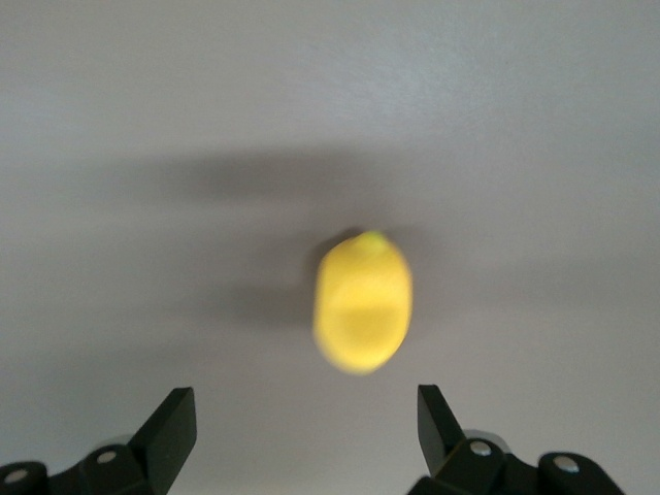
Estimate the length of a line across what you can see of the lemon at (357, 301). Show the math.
Real span ≈ 5.9 cm
Edge pixels: (315, 299), (412, 305)
Span in pixels = sqrt((412 - 315)^2 + (305 - 299)^2) = 97 px
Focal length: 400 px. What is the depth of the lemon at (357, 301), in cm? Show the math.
Depth = focal length * real span / span in pixels = 400 * 5.9 / 97 = 24.3 cm
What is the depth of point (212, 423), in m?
0.32
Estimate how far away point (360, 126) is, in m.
0.25
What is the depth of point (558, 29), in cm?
23.1
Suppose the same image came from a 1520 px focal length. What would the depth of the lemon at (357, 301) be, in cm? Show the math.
Depth = focal length * real span / span in pixels = 1520 * 5.9 / 97 = 92.5 cm
